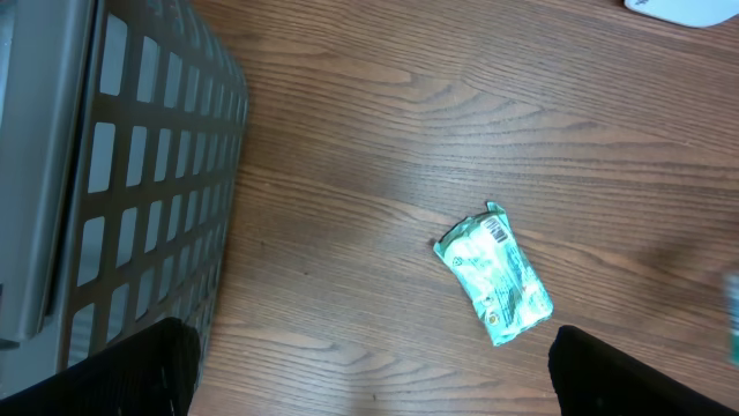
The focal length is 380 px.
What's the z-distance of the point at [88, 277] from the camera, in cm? Looks like 13.8 centimeters.
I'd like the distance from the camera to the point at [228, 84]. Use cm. The depth is 27.2 centimeters.
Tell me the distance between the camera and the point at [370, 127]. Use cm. Roughly 36.5 centimeters from the viewpoint.
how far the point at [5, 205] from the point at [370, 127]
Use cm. About 29.6 centimeters apart.
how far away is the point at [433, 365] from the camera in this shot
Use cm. It's roughly 39.9 centimeters from the lens.
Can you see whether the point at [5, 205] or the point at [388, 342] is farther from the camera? That would be the point at [388, 342].
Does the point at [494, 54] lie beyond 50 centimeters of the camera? Nope.
